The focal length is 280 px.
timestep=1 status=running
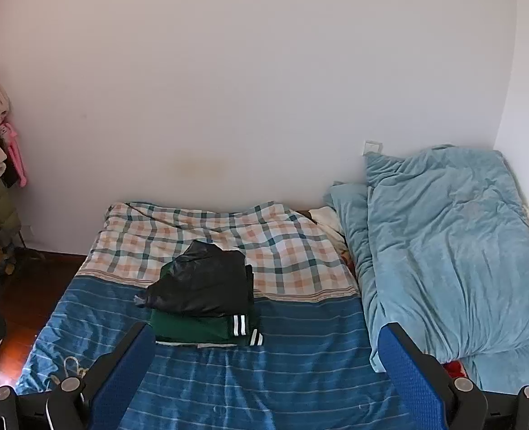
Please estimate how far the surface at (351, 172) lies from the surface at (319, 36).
0.8m.

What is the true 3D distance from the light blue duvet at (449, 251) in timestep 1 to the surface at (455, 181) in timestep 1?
0.5m.

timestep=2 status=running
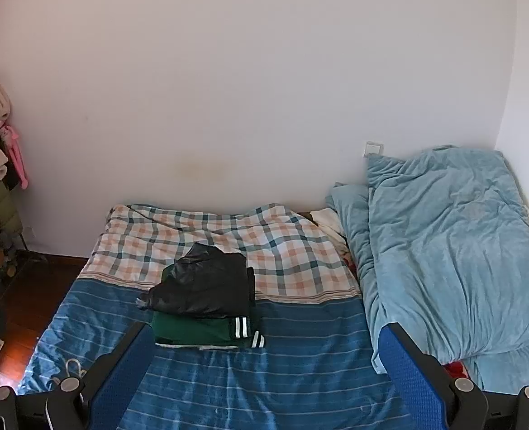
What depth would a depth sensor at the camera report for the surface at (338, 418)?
0.7m.

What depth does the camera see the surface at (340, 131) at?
1.5m.

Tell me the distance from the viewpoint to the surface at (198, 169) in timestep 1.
1.6m.

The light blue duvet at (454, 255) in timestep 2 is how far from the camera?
1.1m.

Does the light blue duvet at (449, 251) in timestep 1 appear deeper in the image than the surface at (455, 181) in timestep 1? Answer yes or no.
No.

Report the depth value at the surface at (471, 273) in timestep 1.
1.0m.

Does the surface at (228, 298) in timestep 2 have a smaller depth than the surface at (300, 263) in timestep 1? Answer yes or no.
Yes.

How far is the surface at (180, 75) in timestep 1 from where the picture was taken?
1.3m.

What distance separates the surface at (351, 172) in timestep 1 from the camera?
1.6m.

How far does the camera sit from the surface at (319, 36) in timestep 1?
1.2m.

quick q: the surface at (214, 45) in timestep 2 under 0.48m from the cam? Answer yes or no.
No.

